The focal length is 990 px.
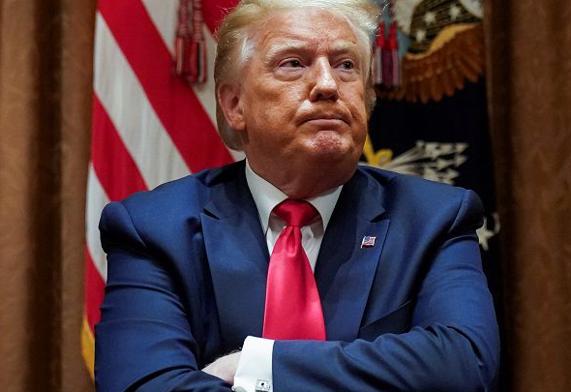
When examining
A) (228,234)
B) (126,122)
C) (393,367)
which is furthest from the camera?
(126,122)

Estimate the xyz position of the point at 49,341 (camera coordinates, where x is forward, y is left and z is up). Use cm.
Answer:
(293, 69, -43)

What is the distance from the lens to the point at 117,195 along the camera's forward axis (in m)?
2.72

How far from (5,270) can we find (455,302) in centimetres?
142

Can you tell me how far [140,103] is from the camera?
2.76 meters

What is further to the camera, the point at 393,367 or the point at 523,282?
the point at 523,282

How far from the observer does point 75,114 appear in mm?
2934

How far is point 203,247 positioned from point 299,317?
27 centimetres

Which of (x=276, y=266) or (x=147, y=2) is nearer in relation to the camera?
(x=276, y=266)

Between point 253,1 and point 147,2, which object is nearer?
point 253,1

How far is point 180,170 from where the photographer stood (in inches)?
109

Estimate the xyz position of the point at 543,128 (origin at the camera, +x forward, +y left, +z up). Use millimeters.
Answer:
(2896, -761, 200)

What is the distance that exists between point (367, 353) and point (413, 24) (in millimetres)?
1473

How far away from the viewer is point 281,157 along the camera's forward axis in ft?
7.08

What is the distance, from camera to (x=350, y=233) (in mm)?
2118

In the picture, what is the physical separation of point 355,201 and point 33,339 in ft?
3.89

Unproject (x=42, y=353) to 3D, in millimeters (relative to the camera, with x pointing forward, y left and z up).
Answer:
(2925, 713, -463)

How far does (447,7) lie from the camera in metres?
2.98

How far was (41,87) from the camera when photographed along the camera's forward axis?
118 inches

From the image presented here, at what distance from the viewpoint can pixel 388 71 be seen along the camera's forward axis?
284 centimetres

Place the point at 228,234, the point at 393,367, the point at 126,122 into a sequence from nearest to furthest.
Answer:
the point at 393,367 → the point at 228,234 → the point at 126,122

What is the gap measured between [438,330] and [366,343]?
15 centimetres

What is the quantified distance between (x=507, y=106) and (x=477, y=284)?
1.09 meters
